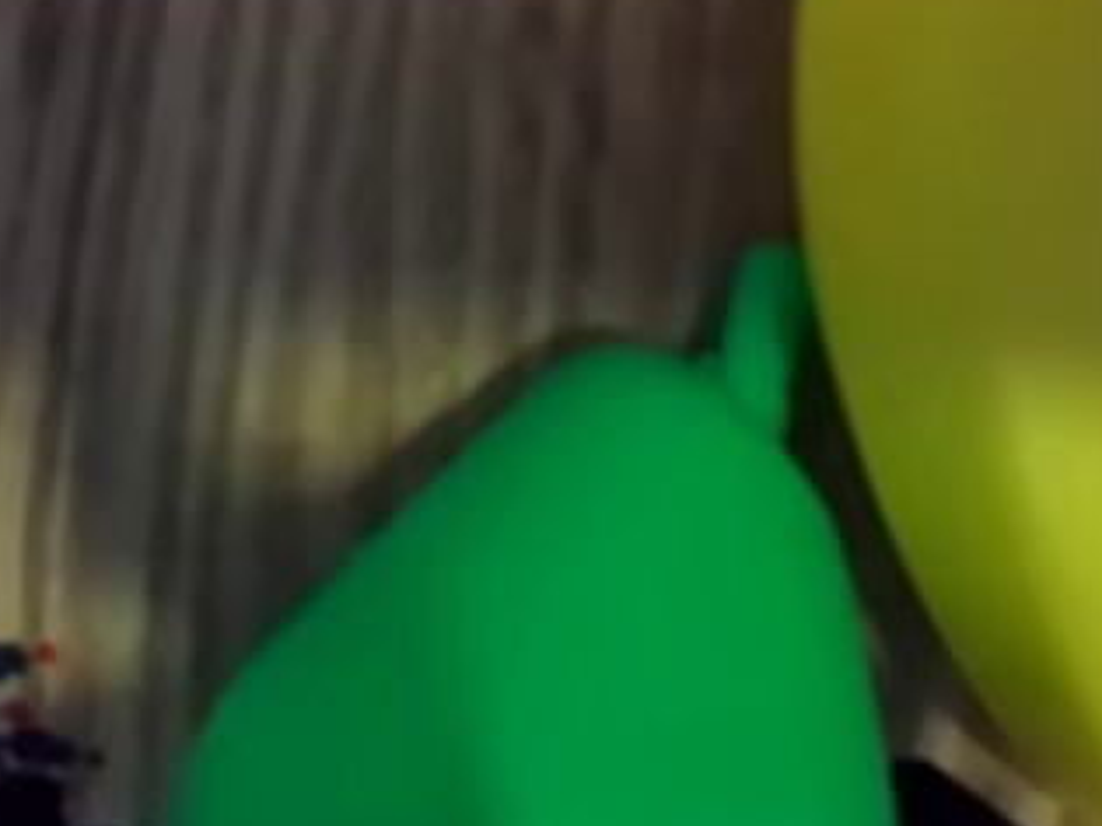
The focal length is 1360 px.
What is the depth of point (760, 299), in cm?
12.8
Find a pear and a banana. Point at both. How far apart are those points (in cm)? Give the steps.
Pear: pixel (551, 680), depth ≈ 10.5 cm
Banana: pixel (1026, 355), depth ≈ 10.2 cm
Gap across the image ≈ 4.7 cm
Depth gap = 10.5 - 10.2 = 0.3 cm
Total distance = √(gap across the image² + depth gap²) = √(4.7² + 0.3²) = 4.7 cm
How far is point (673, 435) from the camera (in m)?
0.118
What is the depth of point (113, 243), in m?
0.131
